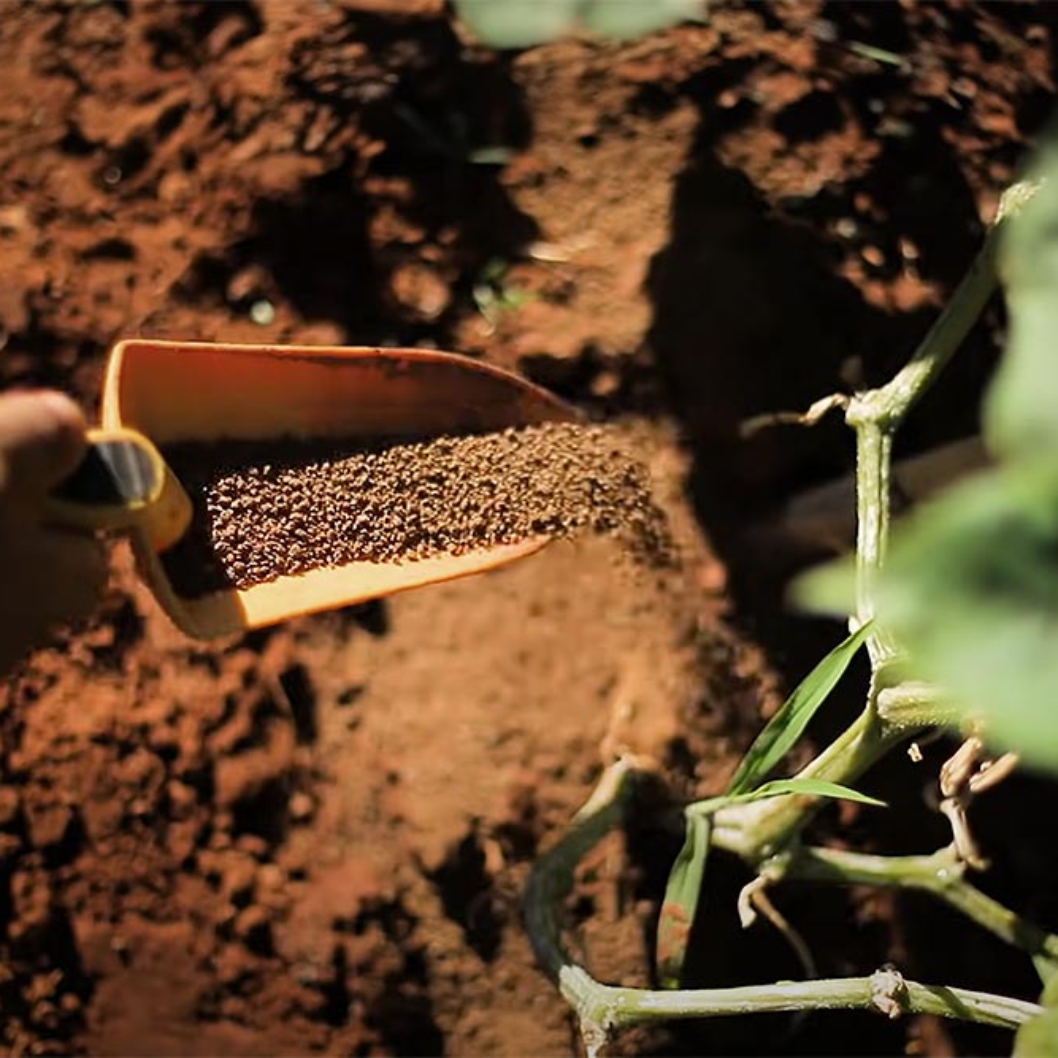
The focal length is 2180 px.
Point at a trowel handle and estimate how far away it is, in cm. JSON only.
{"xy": [122, 490], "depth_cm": 78.0}
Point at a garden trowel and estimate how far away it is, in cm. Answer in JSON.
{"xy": [267, 416], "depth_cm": 89.9}
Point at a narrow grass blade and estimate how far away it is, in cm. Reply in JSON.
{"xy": [782, 792], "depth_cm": 82.0}
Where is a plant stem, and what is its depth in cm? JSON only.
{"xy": [870, 560], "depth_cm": 82.8}
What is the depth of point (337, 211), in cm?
106.3
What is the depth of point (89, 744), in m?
1.006
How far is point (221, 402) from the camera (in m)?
0.883
